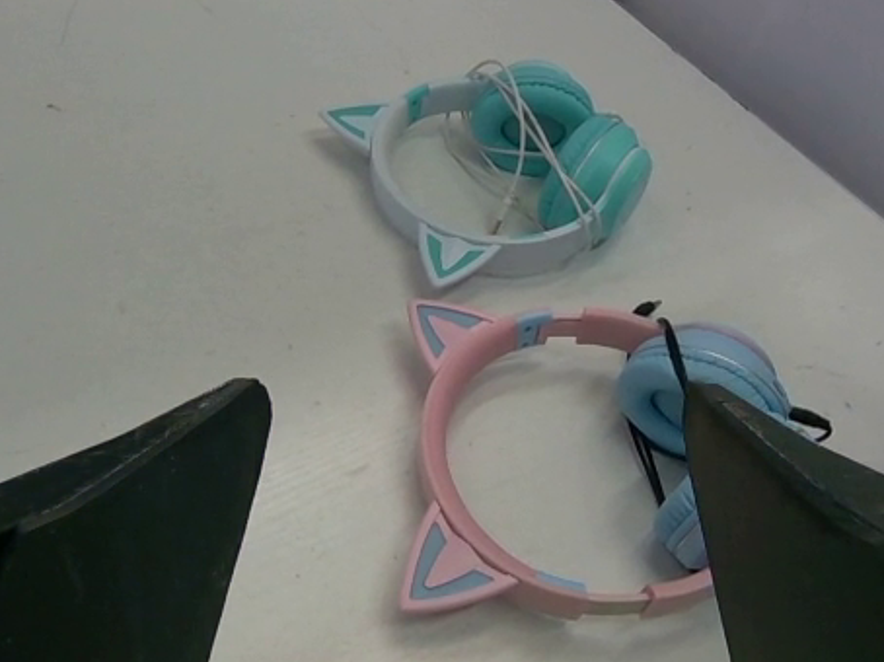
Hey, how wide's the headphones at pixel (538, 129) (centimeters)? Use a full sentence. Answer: The real-world width of the headphones at pixel (538, 129) is close to 17.7 centimetres.
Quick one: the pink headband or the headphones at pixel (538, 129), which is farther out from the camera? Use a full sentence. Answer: Comparing the headphones at pixel (538, 129) with the pink headband, the object at greater depth is the headphones.
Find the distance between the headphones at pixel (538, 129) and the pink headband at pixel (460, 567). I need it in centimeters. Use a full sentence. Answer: The vector from the headphones at pixel (538, 129) to the pink headband at pixel (460, 567) has a length of 29.7 centimetres.
